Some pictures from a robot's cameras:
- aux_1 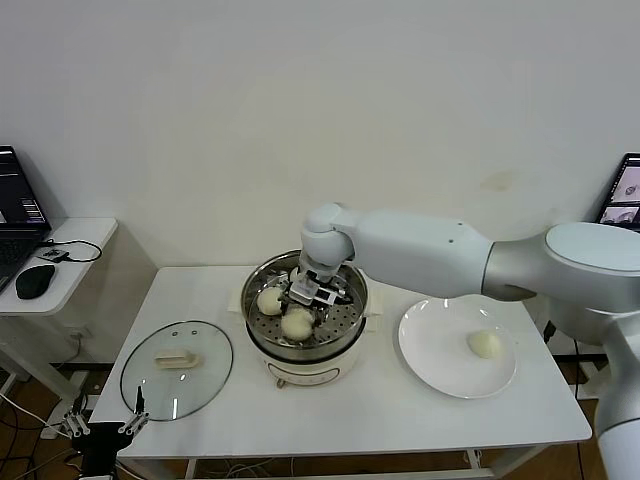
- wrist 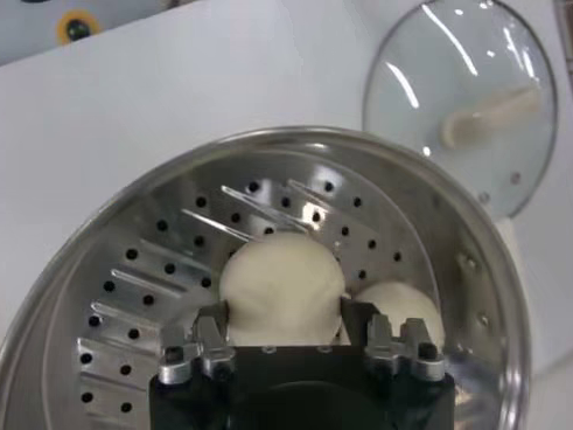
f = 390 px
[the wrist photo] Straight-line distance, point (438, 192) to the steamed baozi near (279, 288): 106 mm.
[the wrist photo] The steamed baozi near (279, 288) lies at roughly 226 mm from the camera.
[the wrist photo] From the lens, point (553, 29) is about 519 mm away.
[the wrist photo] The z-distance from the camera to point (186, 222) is 237 mm.
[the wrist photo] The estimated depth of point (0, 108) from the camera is 323 mm.
